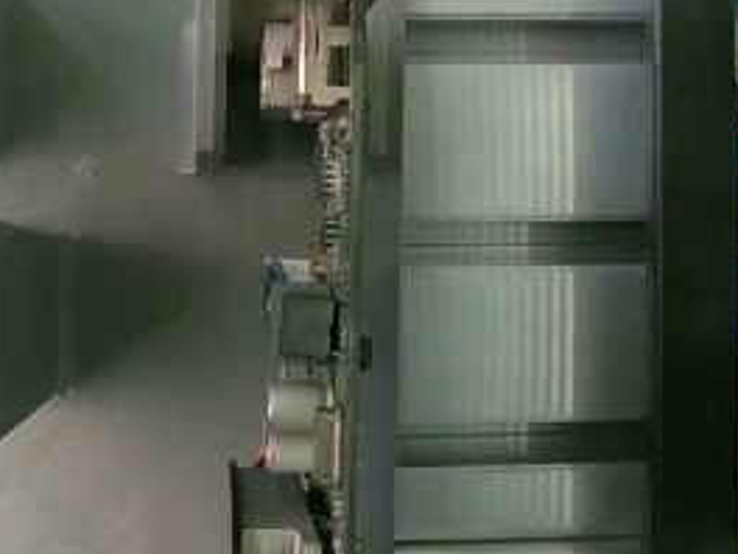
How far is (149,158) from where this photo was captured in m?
0.209

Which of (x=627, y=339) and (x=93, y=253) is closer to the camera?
(x=93, y=253)

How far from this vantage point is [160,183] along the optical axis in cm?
21.0

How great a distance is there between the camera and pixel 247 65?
0.615 ft

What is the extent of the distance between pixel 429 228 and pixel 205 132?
2.39 inches

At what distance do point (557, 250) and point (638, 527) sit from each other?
0.191ft

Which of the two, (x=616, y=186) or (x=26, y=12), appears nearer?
(x=26, y=12)

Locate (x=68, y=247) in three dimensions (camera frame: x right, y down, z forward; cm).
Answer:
(-5.8, -0.6, 20.7)

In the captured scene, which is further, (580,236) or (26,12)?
(580,236)

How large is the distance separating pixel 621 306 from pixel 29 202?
0.391 feet

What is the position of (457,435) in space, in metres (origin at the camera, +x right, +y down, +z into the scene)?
(0.017, 0.032, 0.224)

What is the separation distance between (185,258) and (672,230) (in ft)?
0.298

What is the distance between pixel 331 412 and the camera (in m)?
0.145

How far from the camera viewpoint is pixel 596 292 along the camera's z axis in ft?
0.747

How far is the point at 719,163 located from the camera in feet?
0.692

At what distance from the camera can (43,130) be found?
206 mm

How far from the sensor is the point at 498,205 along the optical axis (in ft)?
0.738

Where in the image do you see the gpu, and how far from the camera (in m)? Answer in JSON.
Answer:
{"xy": [322, 457], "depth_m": 0.145}
